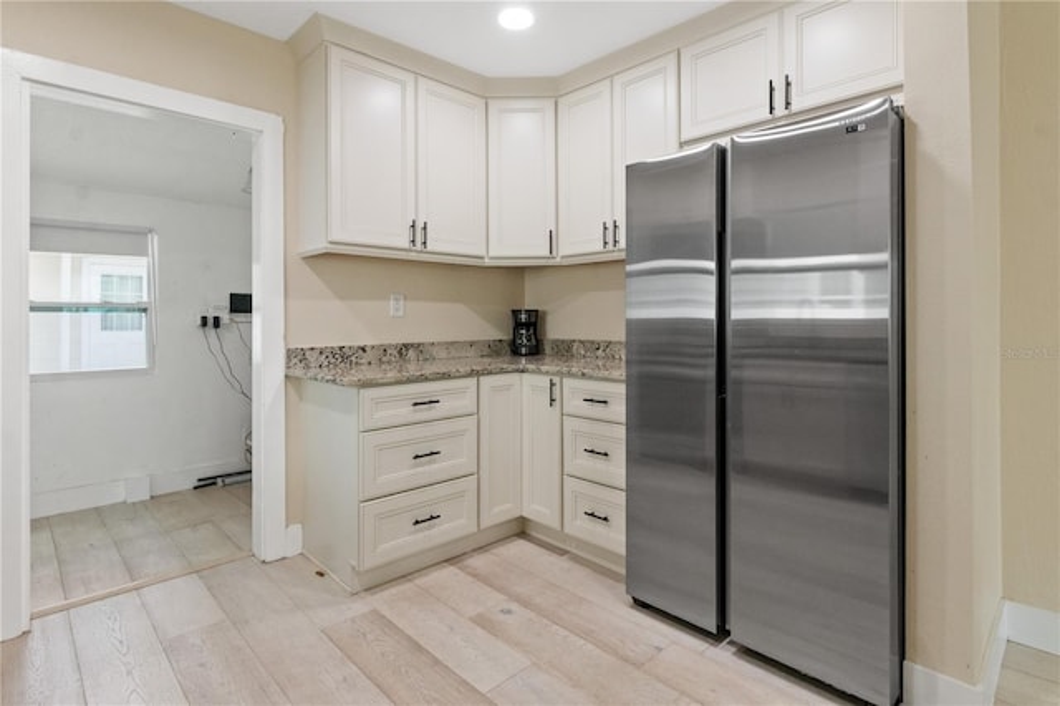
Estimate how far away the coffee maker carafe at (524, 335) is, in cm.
334.8
